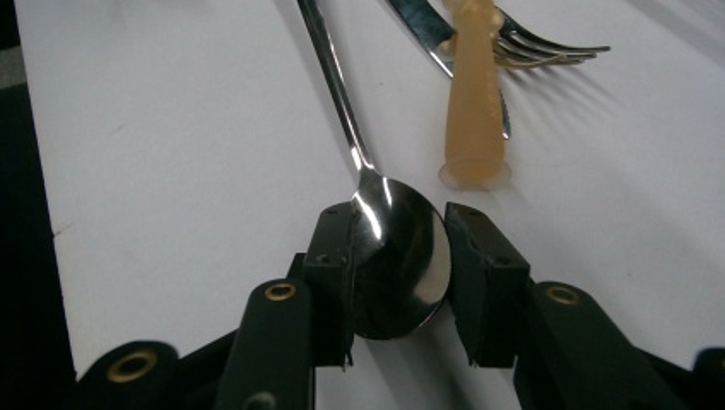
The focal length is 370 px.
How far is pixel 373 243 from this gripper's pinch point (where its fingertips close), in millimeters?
24

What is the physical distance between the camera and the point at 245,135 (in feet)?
0.460

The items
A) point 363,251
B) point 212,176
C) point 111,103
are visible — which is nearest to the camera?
point 363,251

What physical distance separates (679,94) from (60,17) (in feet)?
0.908

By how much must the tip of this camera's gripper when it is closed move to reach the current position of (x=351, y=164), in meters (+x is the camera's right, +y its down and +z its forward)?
(-0.013, -0.020, 0.016)

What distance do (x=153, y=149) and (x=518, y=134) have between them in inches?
5.34

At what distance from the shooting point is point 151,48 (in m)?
0.170

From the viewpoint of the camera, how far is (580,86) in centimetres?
13.4

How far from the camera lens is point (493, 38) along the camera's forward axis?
142 millimetres

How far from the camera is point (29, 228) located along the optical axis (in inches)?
5.29

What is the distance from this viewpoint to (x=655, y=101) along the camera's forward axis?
12.8 centimetres

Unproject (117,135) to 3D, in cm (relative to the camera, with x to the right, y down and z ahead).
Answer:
(-9.8, -2.8, 14.8)

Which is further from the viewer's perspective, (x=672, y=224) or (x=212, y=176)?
(x=212, y=176)

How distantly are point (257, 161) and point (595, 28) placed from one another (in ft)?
0.463

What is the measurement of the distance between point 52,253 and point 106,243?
0.068 ft

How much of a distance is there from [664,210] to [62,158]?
0.701 ft

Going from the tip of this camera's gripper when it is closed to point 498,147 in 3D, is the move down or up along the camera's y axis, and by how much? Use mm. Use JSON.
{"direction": "up", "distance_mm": 24}

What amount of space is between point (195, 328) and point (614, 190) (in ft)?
0.442

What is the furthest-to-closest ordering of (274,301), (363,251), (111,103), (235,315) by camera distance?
1. (111,103)
2. (235,315)
3. (363,251)
4. (274,301)

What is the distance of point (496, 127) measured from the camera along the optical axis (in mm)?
112

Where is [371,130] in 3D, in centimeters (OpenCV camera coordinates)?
(0.3, -2.7, 13.5)

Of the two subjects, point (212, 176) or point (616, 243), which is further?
point (212, 176)

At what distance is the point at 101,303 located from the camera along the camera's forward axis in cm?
11.6

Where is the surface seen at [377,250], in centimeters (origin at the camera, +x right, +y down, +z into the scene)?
(0.3, 1.1, 8.8)

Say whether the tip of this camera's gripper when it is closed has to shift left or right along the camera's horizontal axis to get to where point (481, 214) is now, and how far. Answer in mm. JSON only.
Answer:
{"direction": "right", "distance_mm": 19}

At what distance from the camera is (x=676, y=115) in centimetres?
12.4

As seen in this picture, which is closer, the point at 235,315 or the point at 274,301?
the point at 274,301
